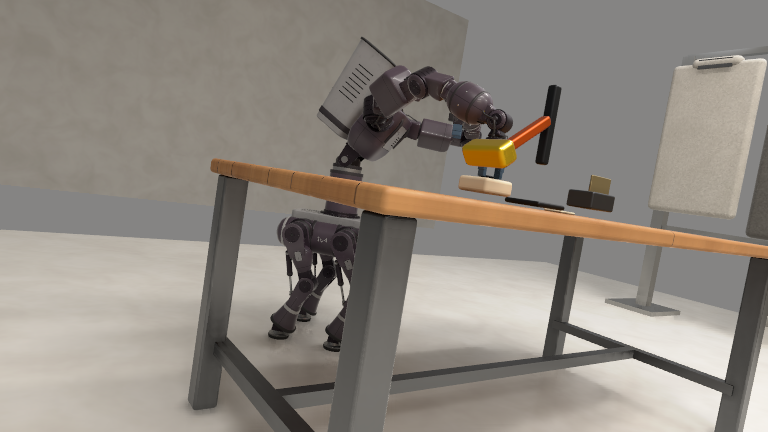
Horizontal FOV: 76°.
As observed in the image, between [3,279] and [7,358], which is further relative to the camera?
[3,279]

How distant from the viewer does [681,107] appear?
434.7cm

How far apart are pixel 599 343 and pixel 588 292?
303.9 centimetres

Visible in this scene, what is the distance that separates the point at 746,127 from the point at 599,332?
6.906 feet

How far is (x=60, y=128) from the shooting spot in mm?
6683

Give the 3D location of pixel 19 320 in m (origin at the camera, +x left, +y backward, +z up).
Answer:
(1.489, -2.023, -0.427)

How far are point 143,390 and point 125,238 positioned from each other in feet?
9.466

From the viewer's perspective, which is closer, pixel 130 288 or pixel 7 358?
pixel 7 358

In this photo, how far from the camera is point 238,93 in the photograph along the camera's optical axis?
313.90 inches

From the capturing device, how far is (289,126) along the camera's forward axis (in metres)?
8.551

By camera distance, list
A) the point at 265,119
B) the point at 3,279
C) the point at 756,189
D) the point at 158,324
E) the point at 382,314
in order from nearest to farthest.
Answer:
the point at 382,314 → the point at 158,324 → the point at 3,279 → the point at 756,189 → the point at 265,119

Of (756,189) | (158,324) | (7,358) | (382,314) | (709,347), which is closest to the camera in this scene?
(382,314)

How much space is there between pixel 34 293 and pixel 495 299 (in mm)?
3090

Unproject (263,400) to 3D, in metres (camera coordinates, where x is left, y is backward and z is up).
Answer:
(0.293, -1.206, -0.449)

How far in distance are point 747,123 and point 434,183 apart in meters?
6.922

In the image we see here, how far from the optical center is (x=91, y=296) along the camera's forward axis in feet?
8.120

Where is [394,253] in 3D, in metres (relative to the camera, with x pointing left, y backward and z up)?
(-0.018, -0.829, -0.063)

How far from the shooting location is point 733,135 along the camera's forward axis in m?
4.004

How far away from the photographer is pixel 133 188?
7.297m

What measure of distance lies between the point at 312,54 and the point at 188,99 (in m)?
2.276

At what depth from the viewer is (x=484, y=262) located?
20.773ft

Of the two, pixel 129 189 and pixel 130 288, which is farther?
pixel 129 189

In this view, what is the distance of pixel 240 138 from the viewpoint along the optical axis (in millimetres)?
8095
